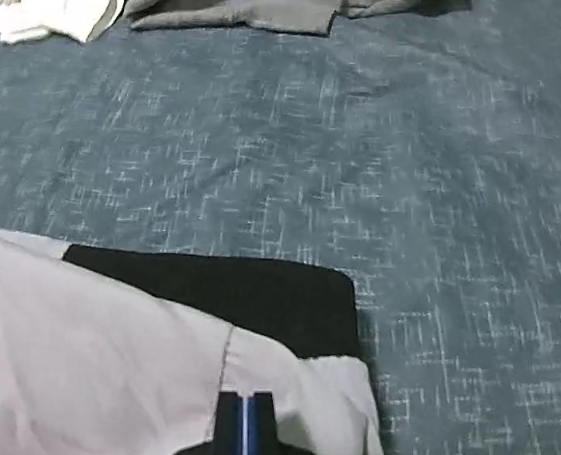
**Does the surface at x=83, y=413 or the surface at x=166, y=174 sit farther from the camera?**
The surface at x=166, y=174

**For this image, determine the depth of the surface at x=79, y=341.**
13.5 cm

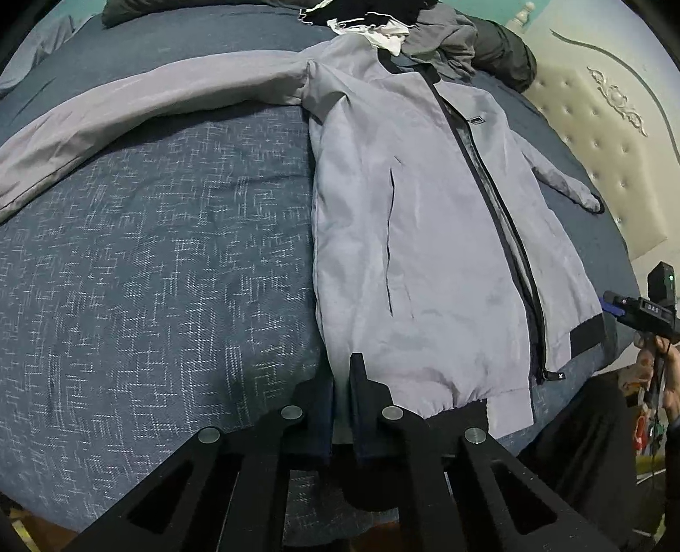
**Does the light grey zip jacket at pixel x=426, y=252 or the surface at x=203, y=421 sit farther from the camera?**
The light grey zip jacket at pixel x=426, y=252

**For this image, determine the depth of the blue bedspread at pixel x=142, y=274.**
14.7 cm

